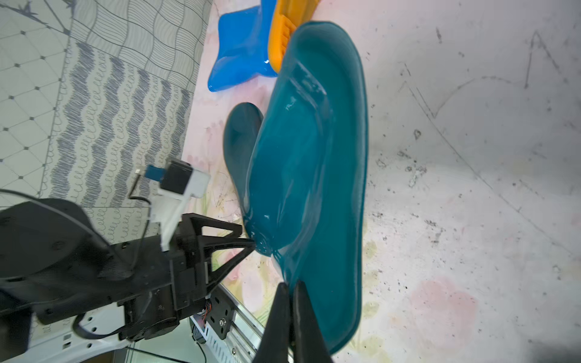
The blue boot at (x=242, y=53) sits 41.4 cm from the camera.
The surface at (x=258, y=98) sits 42.8 cm from the camera.
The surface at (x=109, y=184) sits 52.8 cm from the camera.
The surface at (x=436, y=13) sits 24.6 cm from the camera.
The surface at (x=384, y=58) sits 27.8 cm from the camera.
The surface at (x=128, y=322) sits 33.1 cm from the camera.
